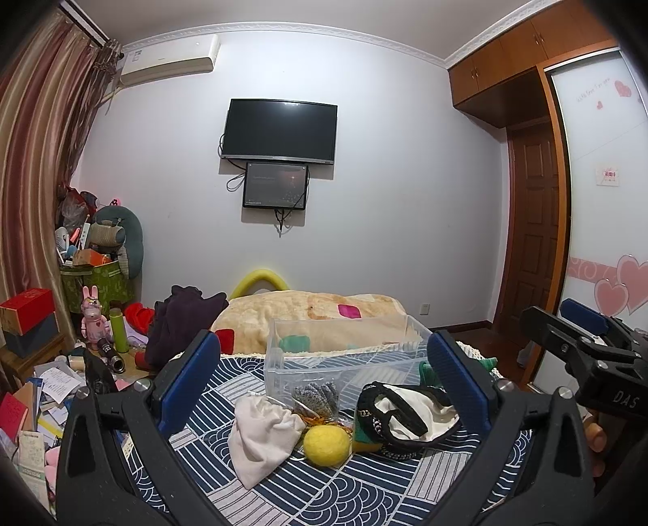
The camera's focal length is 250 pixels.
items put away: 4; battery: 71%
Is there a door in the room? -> Yes, a brown one
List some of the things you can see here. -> Clear plastic bin, bed, curtain, air conditioner, wall-mounted screen
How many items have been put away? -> 4 items
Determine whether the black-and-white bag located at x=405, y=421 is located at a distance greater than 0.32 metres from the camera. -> No
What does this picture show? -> A cluttered bedroom seen past dark gripper arms, with assorted items on a bed and piled up beside it.
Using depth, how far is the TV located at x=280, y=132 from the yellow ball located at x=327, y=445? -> Approximately 1.60 metres
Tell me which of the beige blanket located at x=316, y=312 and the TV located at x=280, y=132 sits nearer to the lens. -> The beige blanket
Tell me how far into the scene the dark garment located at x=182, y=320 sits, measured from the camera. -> Approximately 0.69 metres
